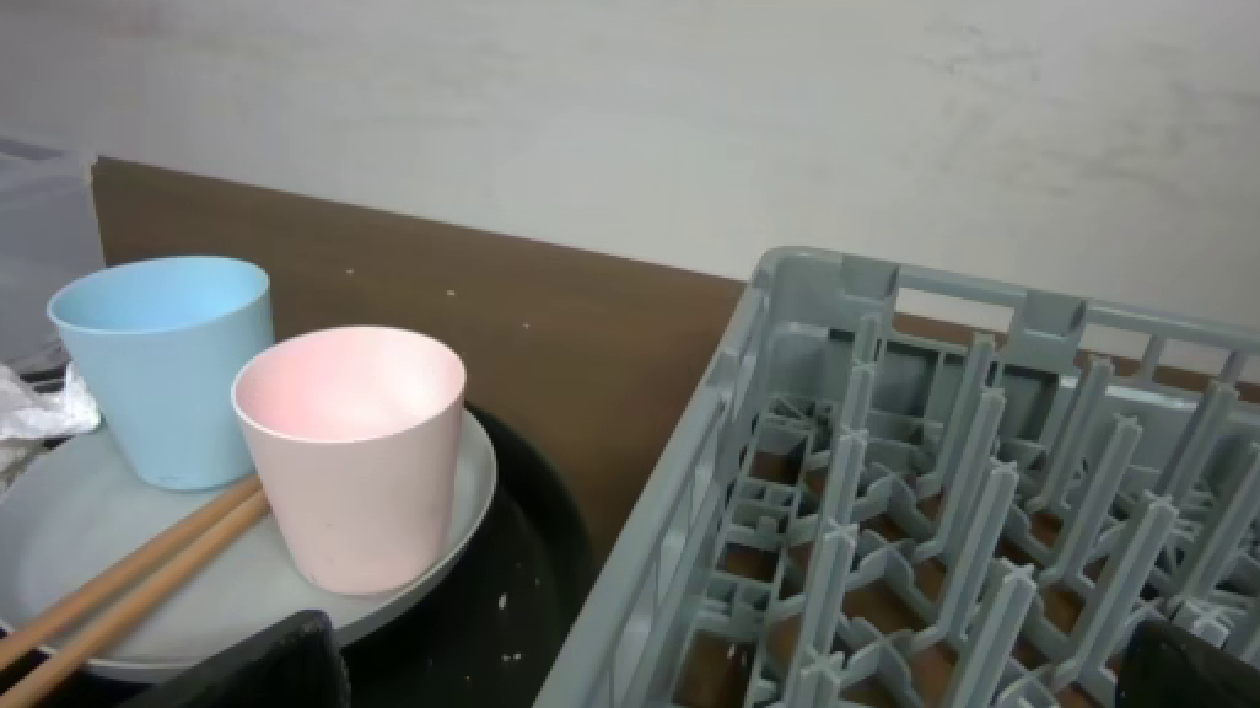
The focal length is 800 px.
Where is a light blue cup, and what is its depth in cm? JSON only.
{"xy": [182, 328], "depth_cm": 30.1}
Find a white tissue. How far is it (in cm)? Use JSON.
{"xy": [3, 419], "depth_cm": 32.1}
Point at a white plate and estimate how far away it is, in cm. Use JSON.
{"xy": [79, 512], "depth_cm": 32.5}
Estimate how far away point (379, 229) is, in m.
0.655
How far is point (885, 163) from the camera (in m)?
0.574
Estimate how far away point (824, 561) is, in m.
0.267
